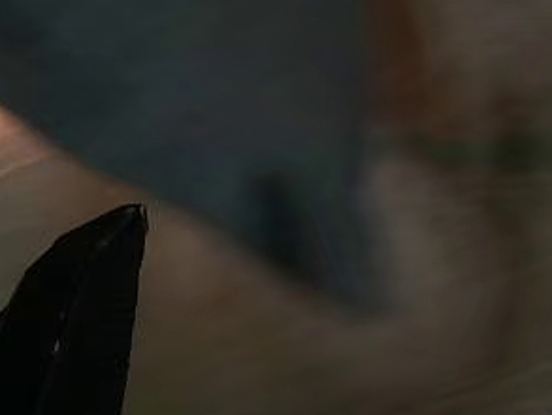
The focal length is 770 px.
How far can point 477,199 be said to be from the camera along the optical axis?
652 millimetres

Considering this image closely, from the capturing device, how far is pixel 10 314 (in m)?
0.085

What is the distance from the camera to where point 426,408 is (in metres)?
0.641

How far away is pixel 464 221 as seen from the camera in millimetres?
650

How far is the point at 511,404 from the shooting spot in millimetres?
617

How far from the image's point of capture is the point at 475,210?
650mm

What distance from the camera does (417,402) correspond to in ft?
2.115
